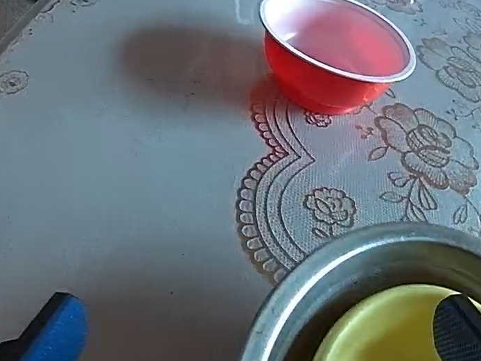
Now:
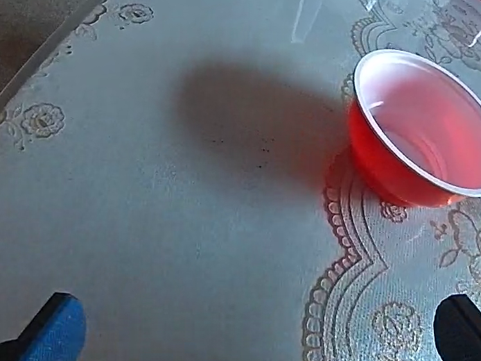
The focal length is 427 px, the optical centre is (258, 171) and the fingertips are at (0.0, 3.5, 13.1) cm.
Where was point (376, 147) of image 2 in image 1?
[287, 59]
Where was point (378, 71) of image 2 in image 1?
[286, 4]
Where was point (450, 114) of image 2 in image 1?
[357, 29]
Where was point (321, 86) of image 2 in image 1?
[247, 33]
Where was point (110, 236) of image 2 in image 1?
[69, 155]
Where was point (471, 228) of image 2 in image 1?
[400, 130]
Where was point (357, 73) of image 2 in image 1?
[263, 5]
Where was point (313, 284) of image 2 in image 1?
[244, 174]
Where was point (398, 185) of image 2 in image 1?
[315, 89]
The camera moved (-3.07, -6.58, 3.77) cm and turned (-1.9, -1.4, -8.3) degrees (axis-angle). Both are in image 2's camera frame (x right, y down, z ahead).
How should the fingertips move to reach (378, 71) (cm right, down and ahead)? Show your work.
Same point in image 1: (286, 4)
Lens distortion: too large to triangulate
Depth ≈ 26.6 cm
Right of the camera ≈ 7.9 cm
Down from the camera ≈ -6.6 cm
Offset = (right, down, depth) - fingertips = (7.9, -6.6, 26.6) - (0.0, 3.5, 13.1) = (7.9, -10.1, 13.5) cm
Between the fingers? no
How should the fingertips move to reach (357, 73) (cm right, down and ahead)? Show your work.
Same point in image 1: (263, 5)
Lens distortion: too large to triangulate
Depth ≈ 24.1 cm
Right of the camera ≈ 5.8 cm
Down from the camera ≈ -5.7 cm
Offset = (right, down, depth) - fingertips = (5.8, -5.7, 24.1) - (0.0, 3.5, 13.1) = (5.8, -9.2, 11.0) cm
Between the fingers? no
